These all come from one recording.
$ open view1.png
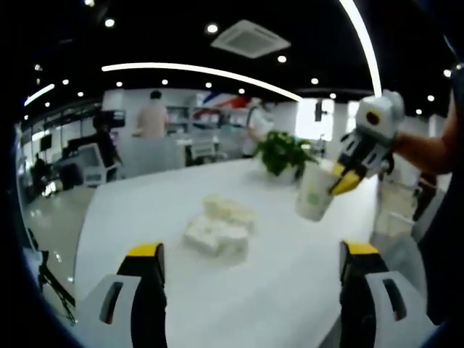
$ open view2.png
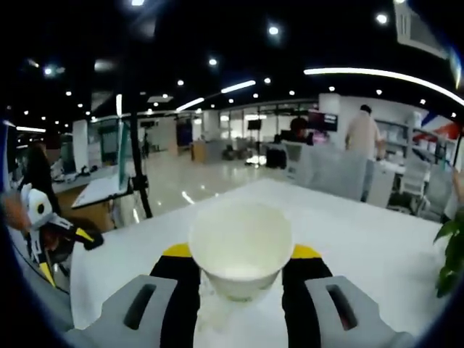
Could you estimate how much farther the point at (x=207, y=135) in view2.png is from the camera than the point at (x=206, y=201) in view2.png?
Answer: About 5.10 metres further away.
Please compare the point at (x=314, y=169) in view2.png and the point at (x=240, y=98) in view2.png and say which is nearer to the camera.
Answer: That would be the point at (x=314, y=169) in view2.png.
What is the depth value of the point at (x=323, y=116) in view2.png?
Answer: 2.28 metres, roughly.
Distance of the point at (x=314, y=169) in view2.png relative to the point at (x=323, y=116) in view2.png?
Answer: I get 2.03 metres.
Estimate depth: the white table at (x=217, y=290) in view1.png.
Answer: Close to 0.26 metres.
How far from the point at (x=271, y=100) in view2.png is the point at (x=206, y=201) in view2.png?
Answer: That's roughly 5.76 metres.
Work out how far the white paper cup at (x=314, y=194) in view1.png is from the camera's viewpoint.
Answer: It's roughly 0.21 metres from the lens.
